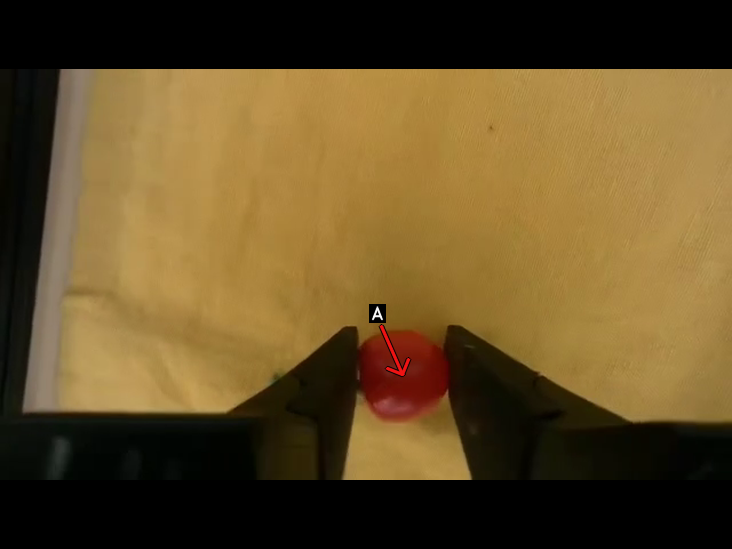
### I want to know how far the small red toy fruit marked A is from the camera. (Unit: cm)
9.6 cm

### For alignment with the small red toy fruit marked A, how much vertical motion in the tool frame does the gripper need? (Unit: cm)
down by 0.1 cm

